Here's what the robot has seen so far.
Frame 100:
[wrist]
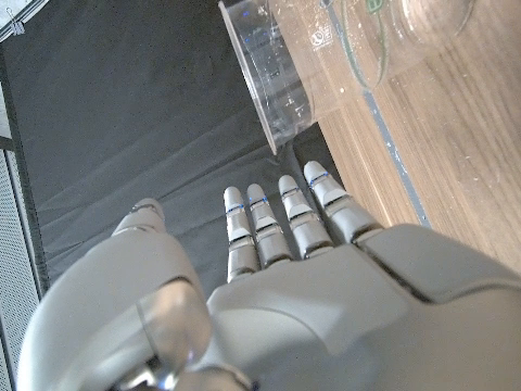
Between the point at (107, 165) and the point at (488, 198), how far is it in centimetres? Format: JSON {"value_cm": 75.0}
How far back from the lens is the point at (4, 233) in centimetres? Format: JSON {"value_cm": 114.0}
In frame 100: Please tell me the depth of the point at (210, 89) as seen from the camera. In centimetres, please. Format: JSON {"value_cm": 61.6}
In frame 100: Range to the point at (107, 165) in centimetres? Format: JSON {"value_cm": 64.2}
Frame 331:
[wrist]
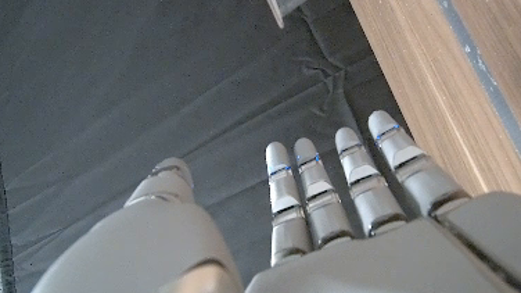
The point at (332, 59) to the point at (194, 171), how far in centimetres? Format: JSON {"value_cm": 31.1}
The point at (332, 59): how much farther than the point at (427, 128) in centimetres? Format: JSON {"value_cm": 15.2}
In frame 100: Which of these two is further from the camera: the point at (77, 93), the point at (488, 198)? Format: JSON {"value": "point at (77, 93)"}
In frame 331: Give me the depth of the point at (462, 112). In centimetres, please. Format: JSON {"value_cm": 27.5}
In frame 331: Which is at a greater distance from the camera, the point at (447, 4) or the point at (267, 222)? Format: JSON {"value": "point at (267, 222)"}
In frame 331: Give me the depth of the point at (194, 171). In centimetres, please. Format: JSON {"value_cm": 58.5}
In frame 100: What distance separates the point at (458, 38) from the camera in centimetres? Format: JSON {"value_cm": 15.7}
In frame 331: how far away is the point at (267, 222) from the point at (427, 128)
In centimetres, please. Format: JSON {"value_cm": 28.2}
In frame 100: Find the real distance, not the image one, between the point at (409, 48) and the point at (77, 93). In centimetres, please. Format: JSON {"value_cm": 86.0}
